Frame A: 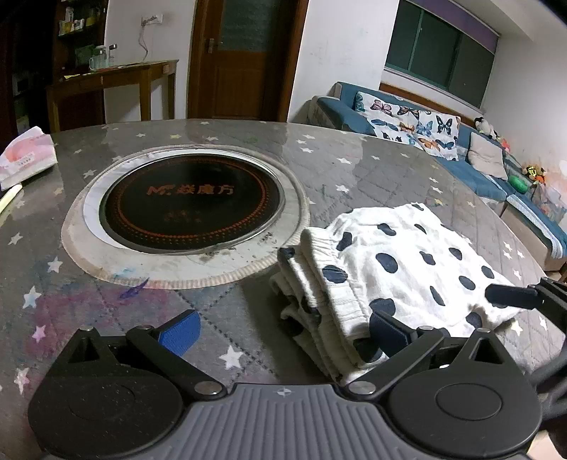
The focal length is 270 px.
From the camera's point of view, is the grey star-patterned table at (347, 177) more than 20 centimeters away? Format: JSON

{"answer": true}

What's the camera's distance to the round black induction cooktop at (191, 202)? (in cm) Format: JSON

{"answer_cm": 29.3}

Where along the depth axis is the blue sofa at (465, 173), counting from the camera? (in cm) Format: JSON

{"answer_cm": 180.5}

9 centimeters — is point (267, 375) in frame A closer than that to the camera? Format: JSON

{"answer": false}

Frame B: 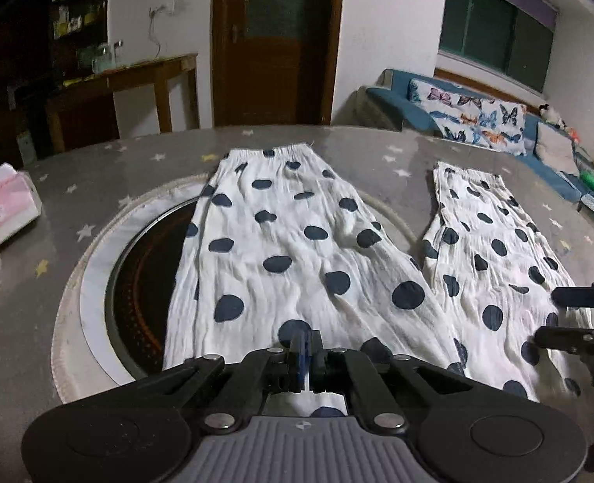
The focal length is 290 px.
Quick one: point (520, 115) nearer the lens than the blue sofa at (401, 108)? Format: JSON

{"answer": false}

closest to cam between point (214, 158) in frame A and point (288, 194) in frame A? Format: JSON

{"answer": "point (288, 194) in frame A"}

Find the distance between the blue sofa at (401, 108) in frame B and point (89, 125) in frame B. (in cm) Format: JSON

{"answer_cm": 230.9}

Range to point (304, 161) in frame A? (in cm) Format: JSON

{"answer_cm": 41.9}

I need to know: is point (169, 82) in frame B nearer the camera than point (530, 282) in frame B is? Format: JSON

{"answer": false}

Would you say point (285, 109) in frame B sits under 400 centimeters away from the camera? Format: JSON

{"answer": true}

